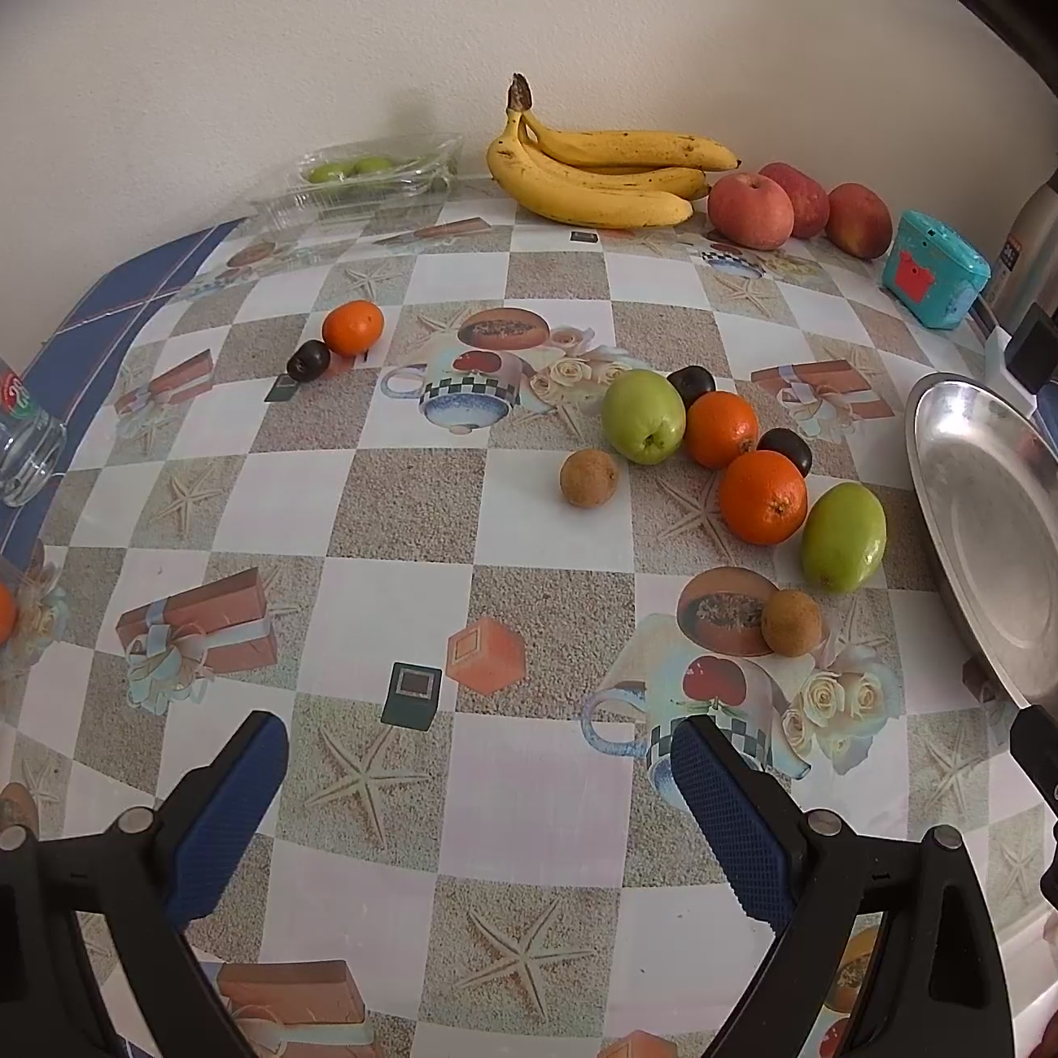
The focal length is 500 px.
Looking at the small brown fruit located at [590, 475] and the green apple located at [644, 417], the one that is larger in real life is the green apple.
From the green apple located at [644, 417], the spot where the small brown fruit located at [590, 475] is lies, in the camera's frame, 2.3 cm to the left, 2.5 cm down and 0.6 cm forward.
